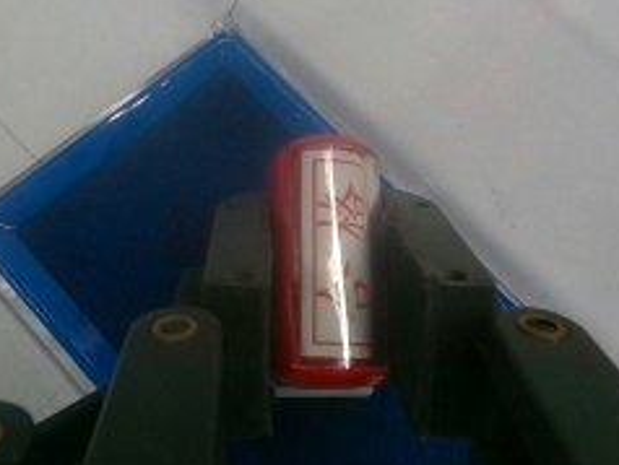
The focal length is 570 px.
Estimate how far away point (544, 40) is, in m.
0.181
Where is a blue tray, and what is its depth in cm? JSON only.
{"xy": [92, 232], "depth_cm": 13.1}
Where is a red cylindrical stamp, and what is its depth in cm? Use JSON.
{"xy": [323, 175], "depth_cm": 9.3}
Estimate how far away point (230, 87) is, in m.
0.145
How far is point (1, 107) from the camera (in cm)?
15.4
